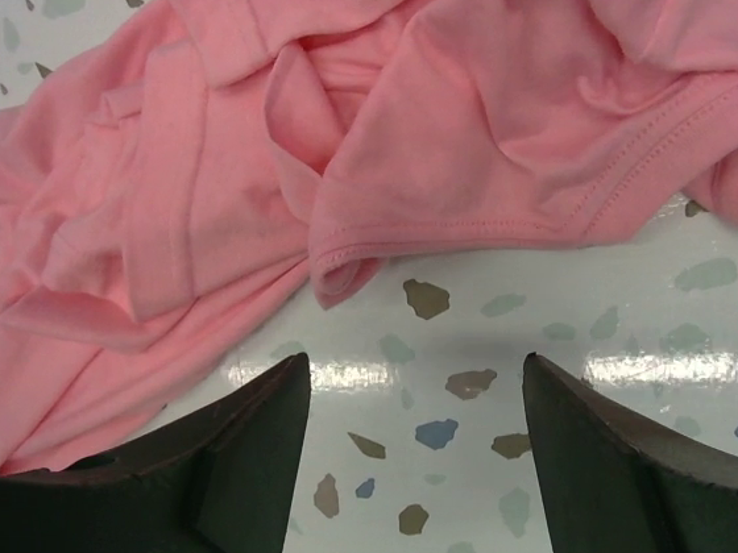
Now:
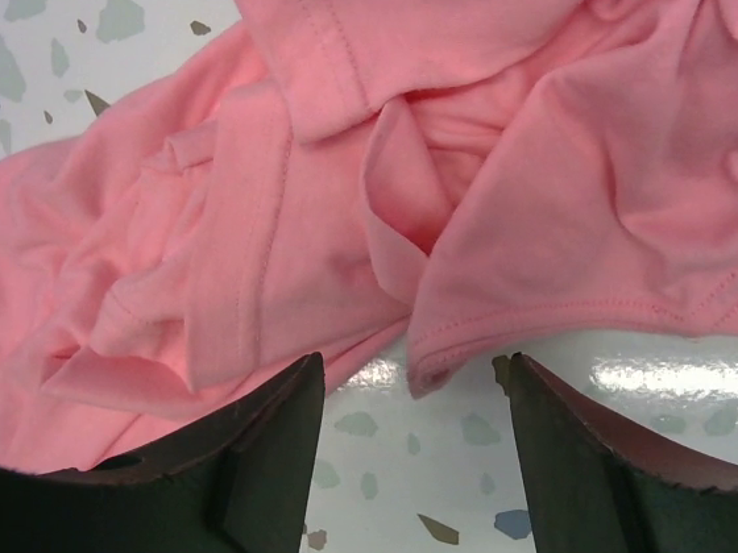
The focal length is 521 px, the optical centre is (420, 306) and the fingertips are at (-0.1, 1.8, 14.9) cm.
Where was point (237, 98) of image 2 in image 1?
[159, 54]
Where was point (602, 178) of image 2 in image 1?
[475, 107]
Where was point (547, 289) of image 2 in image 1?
[436, 207]
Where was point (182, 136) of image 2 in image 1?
[116, 91]
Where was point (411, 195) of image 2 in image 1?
[311, 129]
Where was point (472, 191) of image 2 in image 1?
[358, 118]
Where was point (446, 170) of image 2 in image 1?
[344, 109]
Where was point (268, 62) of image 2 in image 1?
[183, 20]
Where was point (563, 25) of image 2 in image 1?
out of view
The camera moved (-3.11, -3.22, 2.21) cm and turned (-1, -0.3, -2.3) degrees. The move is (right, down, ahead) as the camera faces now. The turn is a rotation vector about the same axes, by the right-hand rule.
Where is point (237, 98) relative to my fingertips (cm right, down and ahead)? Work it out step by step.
Same point in image 1: (159, 54)
Lens distortion: small
With the camera's turn undone = (159, 54) rotated by (1, 0.3, 2.3) degrees = (171, 33)
Disparity in x = 171 - 237 = -66 px
Pixels from centre = 171 - 420 = -249 px
Depth = (focal length × move right - pixels from centre × move ahead) / disparity = (521 × (-3.11) - (-249) × 2.21) / (-66) = (-1620.31 - (-550.29)) / (-66) = -1070.02 / (-66) = 16.2 cm
Right of the camera = (x - centre x) × depth / focal length = (237 - 420) × 16.2 / 521 = -5.7 cm
Down from the camera = (y - centre y) × depth / focal length = (98 - 306) × 16.2 / 521 = -6.5 cm
Offset = (right, down, depth) - fingertips = (-5.7, -6.5, 16.2) - (-0.1, 1.8, 14.9) = (-5.6, -8.3, 1.3) cm
If I closed now, would that point be between the fingertips? no
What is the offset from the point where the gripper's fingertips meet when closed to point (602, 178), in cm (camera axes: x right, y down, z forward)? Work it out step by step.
Same point in image 1: (475, 107)
Lens distortion: small
With the camera's turn undone = (475, 107) rotated by (1, 0.3, 2.3) degrees = (486, 99)
Disparity in x = 486 - 602 = -116 px
Pixels from centre = 486 - 420 = 66 px
Depth = (focal length × move right - pixels from centre × move ahead) / disparity = (521 × (-3.11) - 66 × 2.21) / (-116) = (-1620.31 - 145.86) / (-116) = -1766.17 / (-116) = 15.2 cm
Right of the camera = (x - centre x) × depth / focal length = (602 - 420) × 15.2 / 521 = 5.3 cm
Down from the camera = (y - centre y) × depth / focal length = (178 - 306) × 15.2 / 521 = -3.7 cm
Offset = (right, down, depth) - fingertips = (5.3, -3.7, 15.2) - (-0.1, 1.8, 14.9) = (5.4, -5.5, 0.3) cm
If I closed now, would that point be between the fingertips? no
